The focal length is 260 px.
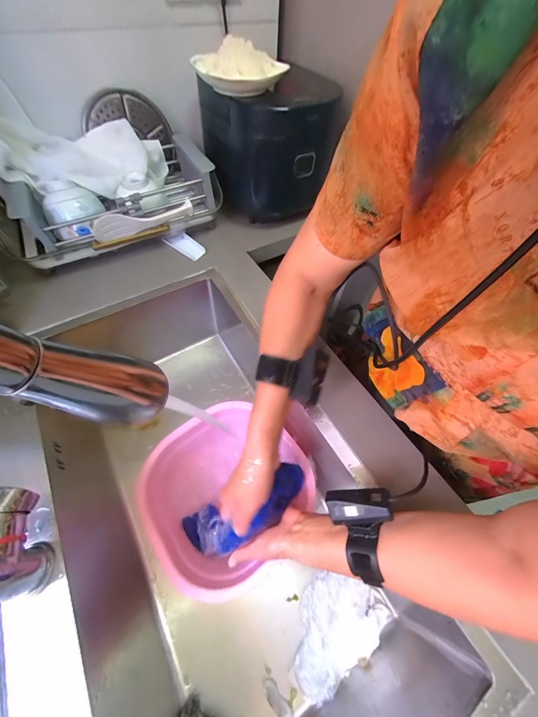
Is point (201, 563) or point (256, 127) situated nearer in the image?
point (201, 563)

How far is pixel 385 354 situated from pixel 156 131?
0.755 metres

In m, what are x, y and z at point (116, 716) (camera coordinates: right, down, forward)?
(-0.244, 0.576, 0.417)

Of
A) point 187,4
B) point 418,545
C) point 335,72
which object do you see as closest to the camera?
point 418,545

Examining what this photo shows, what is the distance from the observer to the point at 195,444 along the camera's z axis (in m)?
0.519

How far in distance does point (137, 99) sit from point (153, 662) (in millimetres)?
1179

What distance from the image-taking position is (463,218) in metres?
0.164

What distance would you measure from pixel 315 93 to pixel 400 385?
1.902 ft

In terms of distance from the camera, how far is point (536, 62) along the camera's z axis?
4.81 inches

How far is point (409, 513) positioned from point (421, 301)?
0.237m

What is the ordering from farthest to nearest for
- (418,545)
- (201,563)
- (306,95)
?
(306,95) > (201,563) > (418,545)

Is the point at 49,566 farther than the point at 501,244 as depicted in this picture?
Yes

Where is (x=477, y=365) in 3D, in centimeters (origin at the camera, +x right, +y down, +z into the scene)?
(16.5, 0.5, 20.5)

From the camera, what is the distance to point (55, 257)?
20.36 inches

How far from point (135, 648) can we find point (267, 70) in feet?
3.666

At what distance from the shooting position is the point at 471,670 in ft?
0.967

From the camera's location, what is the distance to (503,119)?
0.456ft

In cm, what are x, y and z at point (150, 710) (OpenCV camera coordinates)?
(-19.8, 58.9, 43.4)

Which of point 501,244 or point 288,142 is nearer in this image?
point 501,244

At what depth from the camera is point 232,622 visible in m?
0.443

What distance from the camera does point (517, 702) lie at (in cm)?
26.6

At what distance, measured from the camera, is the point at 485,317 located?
179mm

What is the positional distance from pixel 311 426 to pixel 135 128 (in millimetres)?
825
